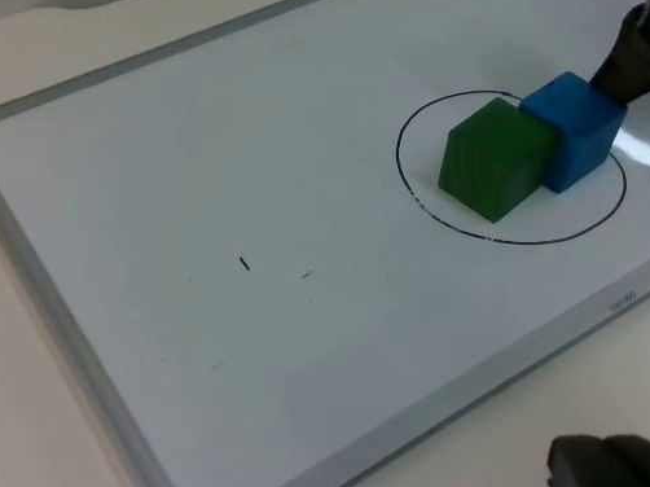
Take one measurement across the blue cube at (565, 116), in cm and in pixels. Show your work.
True size ≈ 6.5 cm
Opposite edges: (545, 85), (598, 165)
Size in pixels = √((598 − 545)² + (165 − 85)²) = 96 px
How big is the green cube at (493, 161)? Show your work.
True size ≈ 6.6 cm
Opposite edges: (469, 206), (521, 112)
Size in pixels = √((521 − 469)² + (206 − 112)²) = 107 px
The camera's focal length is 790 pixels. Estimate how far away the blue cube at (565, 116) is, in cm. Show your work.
Depth = focal length × true size / size in pixels = 790 × 6.5 / 96 = 53.5 cm
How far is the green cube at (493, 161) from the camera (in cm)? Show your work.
Depth = focal length × true size / size in pixels = 790 × 6.6 / 107 = 48.7 cm
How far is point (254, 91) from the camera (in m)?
0.609
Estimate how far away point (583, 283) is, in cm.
48.4
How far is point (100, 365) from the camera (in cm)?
45.1
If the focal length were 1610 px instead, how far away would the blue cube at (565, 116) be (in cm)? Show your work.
Depth = focal length × true size / size in pixels = 1610 × 6.5 / 96 = 109.0 cm
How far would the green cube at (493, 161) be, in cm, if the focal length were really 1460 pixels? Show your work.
Depth = focal length × true size / size in pixels = 1460 × 6.6 / 107 = 90.1 cm
